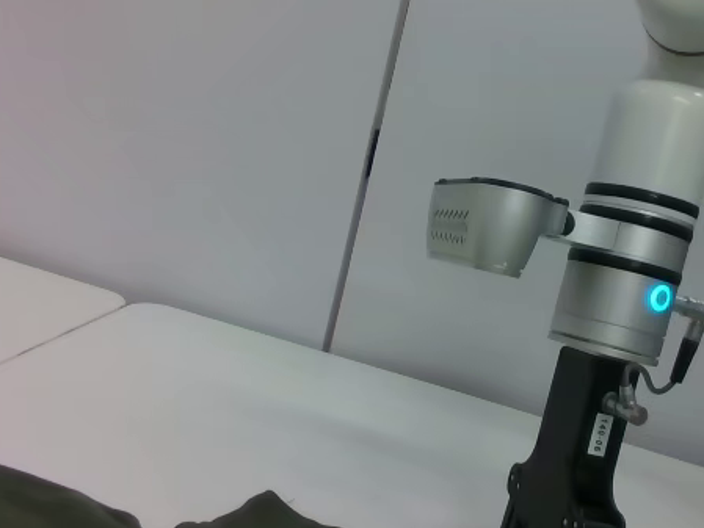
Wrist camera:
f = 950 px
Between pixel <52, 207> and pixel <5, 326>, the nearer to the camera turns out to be pixel <5, 326>.
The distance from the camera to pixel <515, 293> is 0.784 m.
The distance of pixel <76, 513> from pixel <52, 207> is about 0.425 m.
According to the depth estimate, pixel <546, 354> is 0.790 m from the camera.
